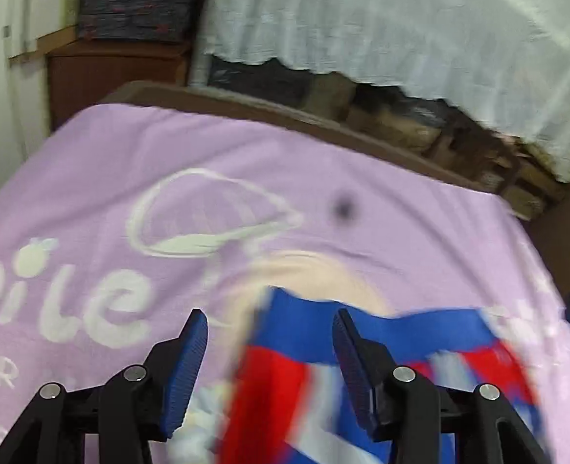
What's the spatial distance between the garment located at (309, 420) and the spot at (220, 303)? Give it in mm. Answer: 109
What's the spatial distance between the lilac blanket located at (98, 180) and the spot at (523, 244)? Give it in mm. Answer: 737
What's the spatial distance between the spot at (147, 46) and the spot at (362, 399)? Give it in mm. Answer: 1289
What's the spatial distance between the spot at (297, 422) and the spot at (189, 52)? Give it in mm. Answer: 1229
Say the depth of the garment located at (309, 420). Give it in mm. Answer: 154
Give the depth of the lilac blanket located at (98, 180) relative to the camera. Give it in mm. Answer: 270
